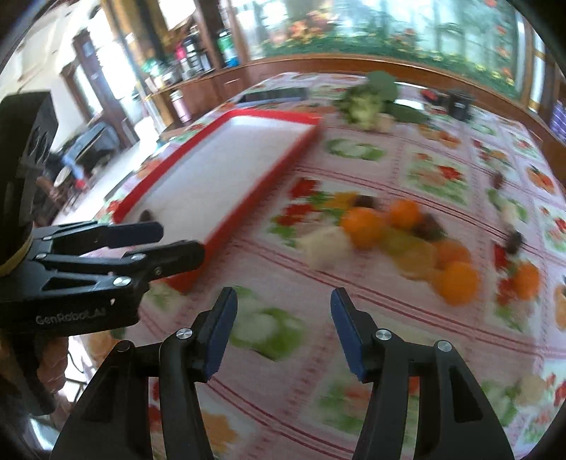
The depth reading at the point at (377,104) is 28.2 centimetres.
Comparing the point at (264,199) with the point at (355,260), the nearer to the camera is the point at (355,260).
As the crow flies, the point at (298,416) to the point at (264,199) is 21.4 centimetres.
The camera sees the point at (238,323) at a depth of 16.7 centimetres.
